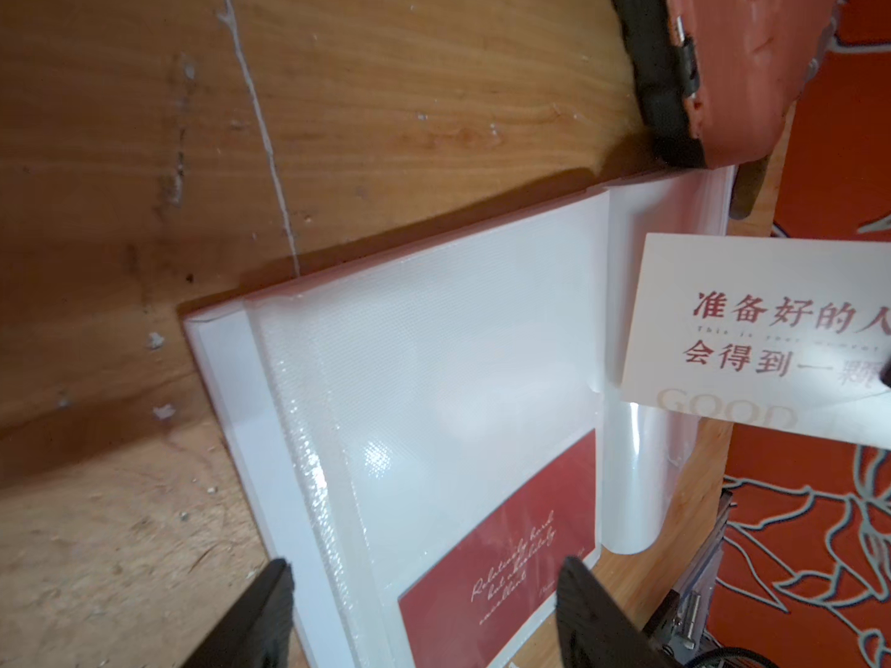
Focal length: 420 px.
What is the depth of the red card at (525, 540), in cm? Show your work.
Real size ~ 14.3 cm
Endpoints: (416, 665), (595, 462)
Size in pixels = sqrt((595 - 416)**2 + (665 - 462)**2) = 271 px
Depth = focal length * real size / size in pixels = 420 * 14.3 / 271 = 22.2 cm
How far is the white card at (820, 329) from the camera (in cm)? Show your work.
Real size ~ 9.3 cm
Endpoints: (803, 434), (835, 241)
Size in pixels = sqrt((835 - 803)**2 + (434 - 241)**2) = 196 px
Depth = focal length * real size / size in pixels = 420 * 9.3 / 196 = 19.9 cm
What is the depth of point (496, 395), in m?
0.182
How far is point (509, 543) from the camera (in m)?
0.215
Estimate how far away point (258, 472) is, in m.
0.124
